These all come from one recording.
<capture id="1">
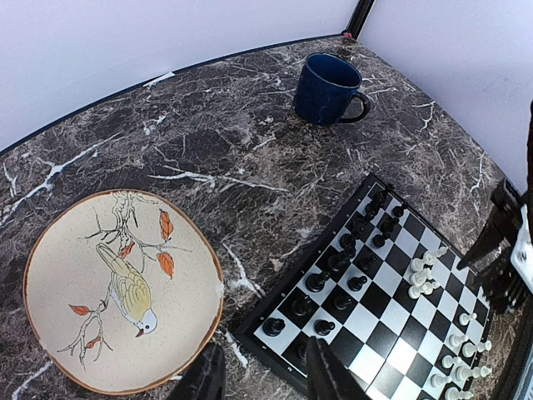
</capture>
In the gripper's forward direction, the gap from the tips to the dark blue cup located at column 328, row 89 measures 337 mm.
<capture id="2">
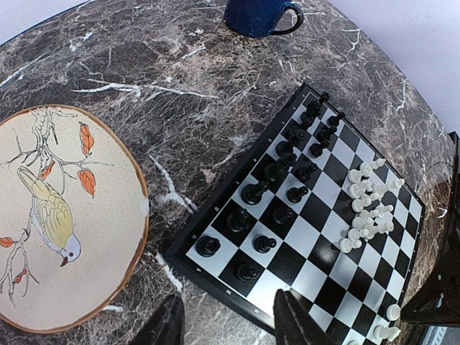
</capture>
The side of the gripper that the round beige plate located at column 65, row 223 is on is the left.
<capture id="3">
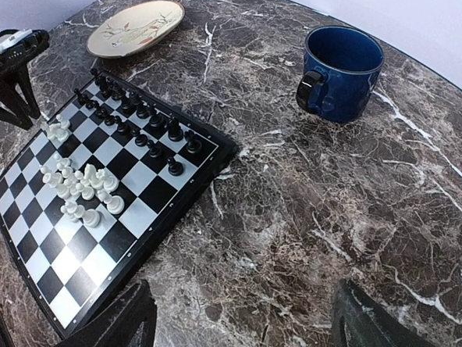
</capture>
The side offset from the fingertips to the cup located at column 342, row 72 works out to 94 mm right.
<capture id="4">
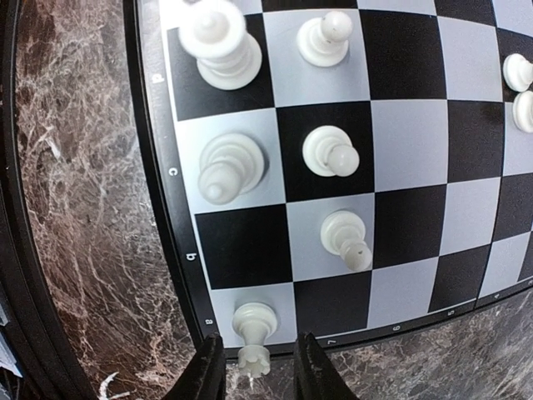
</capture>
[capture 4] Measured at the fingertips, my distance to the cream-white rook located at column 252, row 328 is 7 mm.
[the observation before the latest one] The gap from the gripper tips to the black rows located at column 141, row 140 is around 240 mm.
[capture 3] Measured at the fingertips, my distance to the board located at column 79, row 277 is 218 mm.
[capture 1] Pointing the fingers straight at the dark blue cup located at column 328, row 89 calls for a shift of 91 mm right and 80 mm up.
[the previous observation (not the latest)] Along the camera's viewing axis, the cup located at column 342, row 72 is 235 mm out.
